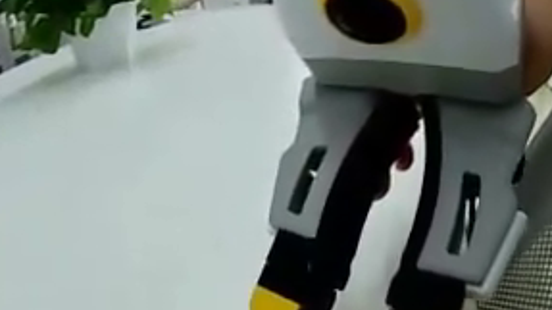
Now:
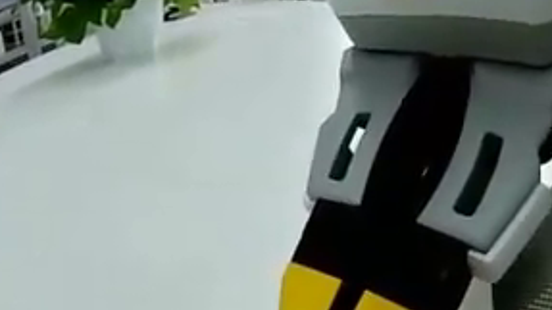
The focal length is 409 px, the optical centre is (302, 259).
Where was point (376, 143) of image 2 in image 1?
moved
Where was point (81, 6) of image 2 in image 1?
[55, 17]
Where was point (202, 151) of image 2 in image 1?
[180, 156]
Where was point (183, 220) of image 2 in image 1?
[165, 225]
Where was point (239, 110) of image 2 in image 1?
[215, 115]
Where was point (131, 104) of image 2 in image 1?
[108, 113]
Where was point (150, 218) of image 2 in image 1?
[132, 224]
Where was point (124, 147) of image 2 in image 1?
[102, 155]
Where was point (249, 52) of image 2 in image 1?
[222, 58]
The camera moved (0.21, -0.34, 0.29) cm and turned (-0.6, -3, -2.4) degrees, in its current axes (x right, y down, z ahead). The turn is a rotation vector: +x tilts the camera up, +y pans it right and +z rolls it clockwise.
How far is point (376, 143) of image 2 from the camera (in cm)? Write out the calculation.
In image 1: it moved, so can't triangulate
Estimated depth ≈ 12.5 cm
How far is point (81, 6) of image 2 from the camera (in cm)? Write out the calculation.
In image 1: (55, 17)
Lens distortion: too large to triangulate
Estimated depth ≈ 56.1 cm
